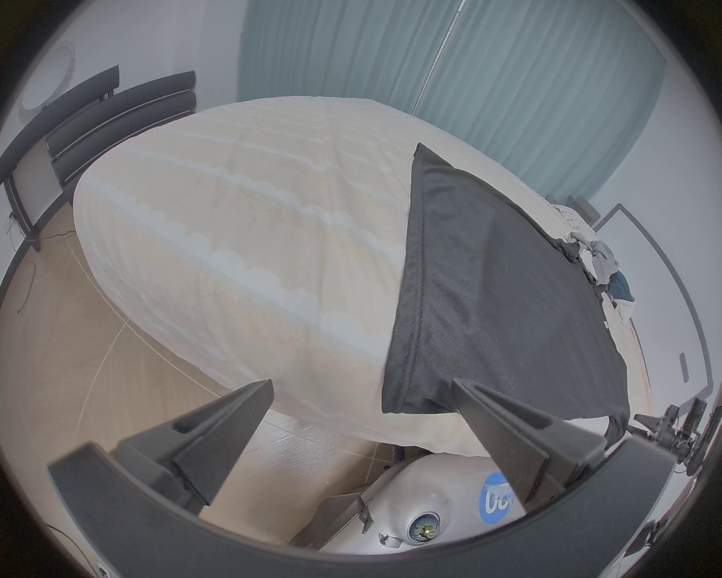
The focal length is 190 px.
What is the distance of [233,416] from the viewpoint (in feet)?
0.190

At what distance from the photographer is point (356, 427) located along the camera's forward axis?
133 mm

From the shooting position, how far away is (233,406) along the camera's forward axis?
61mm

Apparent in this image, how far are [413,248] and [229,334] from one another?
14.7 centimetres

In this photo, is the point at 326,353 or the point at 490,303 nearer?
the point at 326,353

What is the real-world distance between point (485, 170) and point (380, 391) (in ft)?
2.484

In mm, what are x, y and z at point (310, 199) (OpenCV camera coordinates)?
(-43, -79, 159)

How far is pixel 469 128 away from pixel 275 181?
165.3 centimetres

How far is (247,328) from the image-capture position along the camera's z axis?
10.2 centimetres

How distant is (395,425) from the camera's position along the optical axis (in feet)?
0.407

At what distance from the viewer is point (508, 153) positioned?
107.2 centimetres

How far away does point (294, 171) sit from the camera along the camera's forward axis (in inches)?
6.99

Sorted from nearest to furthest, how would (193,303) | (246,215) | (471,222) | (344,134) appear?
(193,303) → (246,215) → (471,222) → (344,134)

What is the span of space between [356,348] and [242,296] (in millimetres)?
72

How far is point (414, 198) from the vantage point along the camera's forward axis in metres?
0.203

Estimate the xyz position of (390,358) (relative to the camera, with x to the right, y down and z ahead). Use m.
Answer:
(0.018, 0.039, 0.107)

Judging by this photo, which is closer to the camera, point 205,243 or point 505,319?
point 205,243

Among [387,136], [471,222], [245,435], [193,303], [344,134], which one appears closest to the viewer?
[245,435]

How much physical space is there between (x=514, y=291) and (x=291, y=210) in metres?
0.220

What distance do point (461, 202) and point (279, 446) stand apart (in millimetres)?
592

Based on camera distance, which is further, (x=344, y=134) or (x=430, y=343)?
(x=344, y=134)

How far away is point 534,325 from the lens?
0.484 ft

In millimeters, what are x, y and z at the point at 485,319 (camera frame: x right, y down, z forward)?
(94, 22, 130)
